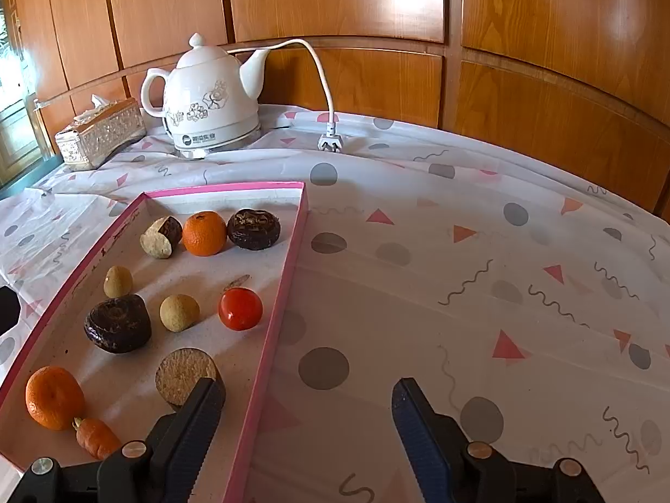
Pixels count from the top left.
Quick check: width of the red tomato at (241, 308)? Give it in inches. Use a full sentence.
To grasp the red tomato at (241, 308), the gripper must open about 1.2 inches.
Estimate how far from the lens the carrot at (96, 439) is. Give it in inches. Use a full sentence.
Relative to the camera, the carrot at (96, 439) sits at a depth of 5.9 inches.
Which sits in front relative to the camera, the red tomato at (241, 308) or the silver tissue box at (101, 139)? Use a full sentence.
Comparing how far the red tomato at (241, 308) and the silver tissue box at (101, 139) are from the camera, the nearer is the red tomato.
closer one? the dark wrinkled fruit at (117, 322) / the white kettle at (210, 103)
Use a full sentence.
When the dark wrinkled fruit at (117, 322) and the white kettle at (210, 103) are compared by distance to the camera, the closer is the dark wrinkled fruit.
